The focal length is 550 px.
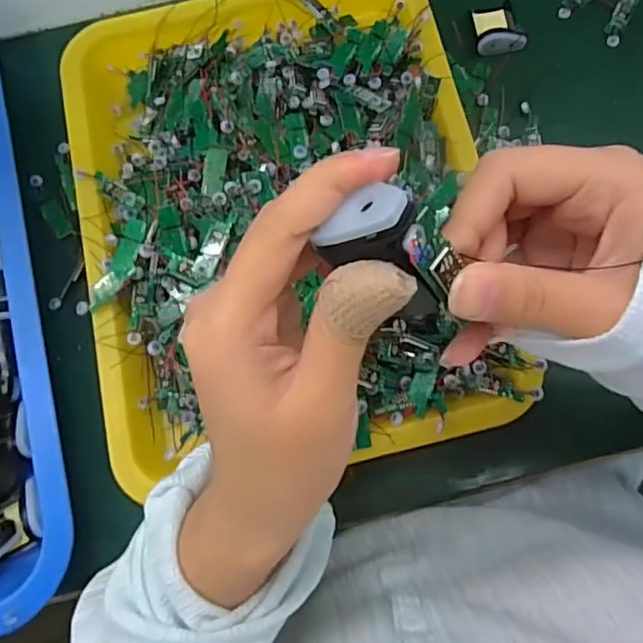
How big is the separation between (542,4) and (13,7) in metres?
0.402

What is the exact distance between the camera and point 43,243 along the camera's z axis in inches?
15.78

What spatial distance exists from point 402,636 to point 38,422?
0.231 meters

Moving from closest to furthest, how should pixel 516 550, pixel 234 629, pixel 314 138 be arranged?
pixel 234 629
pixel 516 550
pixel 314 138

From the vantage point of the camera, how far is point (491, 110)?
377 mm

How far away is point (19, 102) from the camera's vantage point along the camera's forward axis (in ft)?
1.433

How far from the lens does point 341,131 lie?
33.3 cm

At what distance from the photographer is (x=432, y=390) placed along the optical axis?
1.095 ft

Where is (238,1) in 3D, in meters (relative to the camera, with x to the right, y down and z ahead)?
(-0.060, -0.232, 0.377)

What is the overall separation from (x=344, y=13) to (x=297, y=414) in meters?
0.337

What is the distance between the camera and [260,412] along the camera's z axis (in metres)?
0.166

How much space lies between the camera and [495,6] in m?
0.386

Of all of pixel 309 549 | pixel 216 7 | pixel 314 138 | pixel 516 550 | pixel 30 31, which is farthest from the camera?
pixel 30 31

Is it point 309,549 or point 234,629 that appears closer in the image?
point 234,629

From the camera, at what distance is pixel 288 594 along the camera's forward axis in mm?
242

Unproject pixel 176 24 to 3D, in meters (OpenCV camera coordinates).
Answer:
(-0.102, -0.212, 0.376)

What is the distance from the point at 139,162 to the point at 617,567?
1.173 feet

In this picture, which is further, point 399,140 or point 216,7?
point 216,7

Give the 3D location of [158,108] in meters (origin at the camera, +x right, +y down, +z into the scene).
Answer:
(-0.114, -0.152, 0.382)

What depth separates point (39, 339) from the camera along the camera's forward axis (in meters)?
0.354

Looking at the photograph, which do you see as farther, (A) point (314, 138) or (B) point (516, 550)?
(A) point (314, 138)

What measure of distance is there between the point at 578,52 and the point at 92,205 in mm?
362

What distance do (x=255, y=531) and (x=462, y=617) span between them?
13.0 cm
